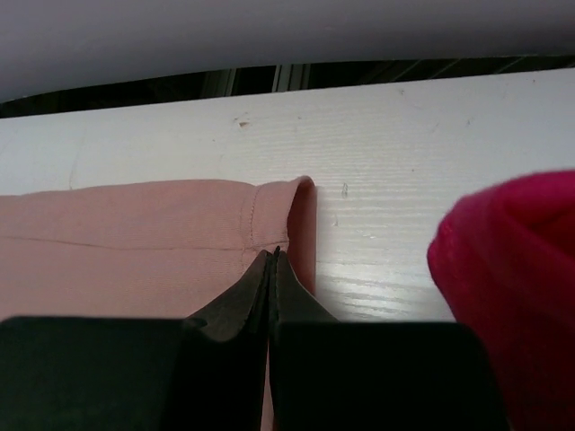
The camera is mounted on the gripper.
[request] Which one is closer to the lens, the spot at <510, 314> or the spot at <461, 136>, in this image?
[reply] spot at <510, 314>
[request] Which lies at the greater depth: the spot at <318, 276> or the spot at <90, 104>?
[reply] spot at <90, 104>
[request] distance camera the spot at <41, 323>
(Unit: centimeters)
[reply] 3.4
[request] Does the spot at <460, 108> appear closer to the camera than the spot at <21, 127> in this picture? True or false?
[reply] True
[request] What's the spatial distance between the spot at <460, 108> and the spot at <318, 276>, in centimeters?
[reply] 11.8
